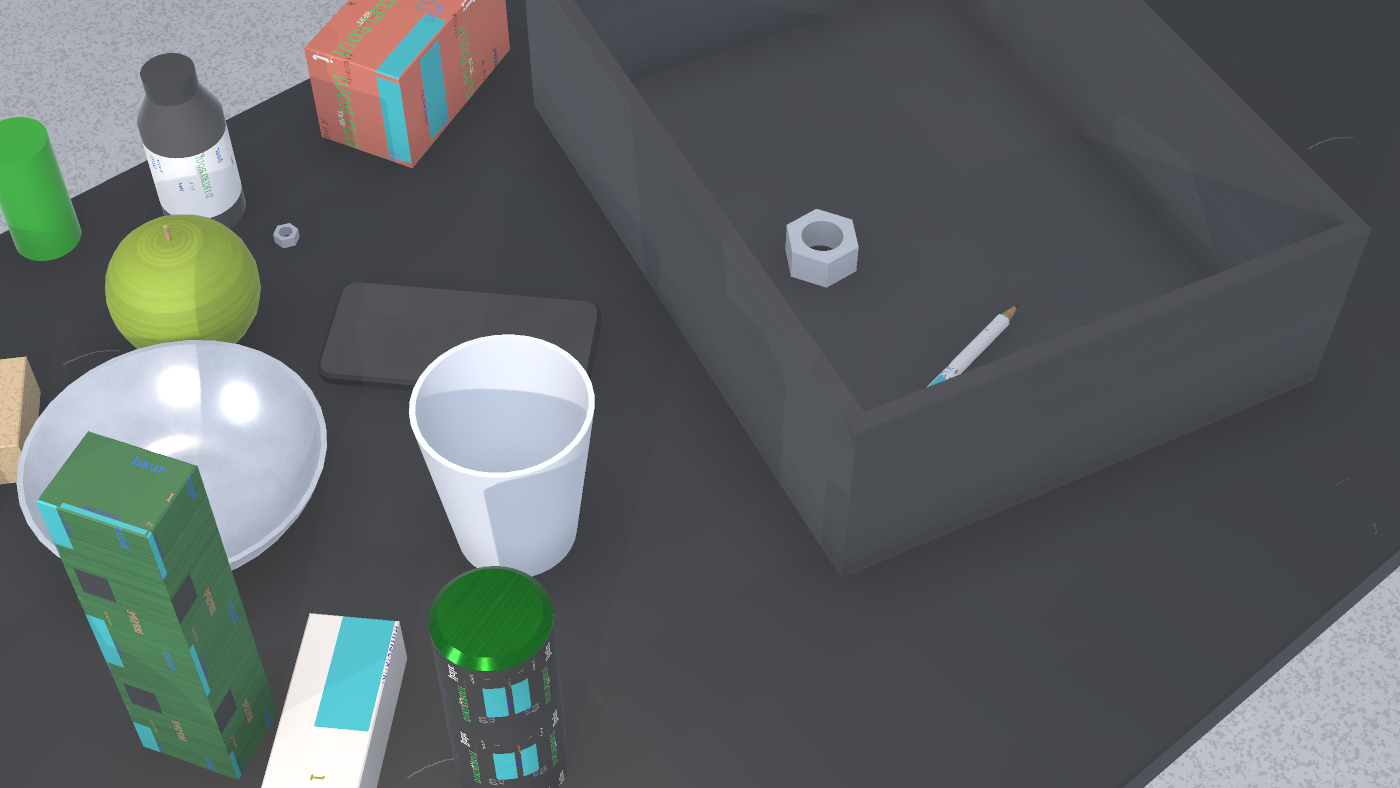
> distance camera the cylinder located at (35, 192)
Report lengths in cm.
I'd say 109.3 centimeters.
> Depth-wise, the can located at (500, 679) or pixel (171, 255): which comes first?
The can located at (500, 679) is closest.
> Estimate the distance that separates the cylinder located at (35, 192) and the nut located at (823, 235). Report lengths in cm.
The distance is about 45.0 centimeters.
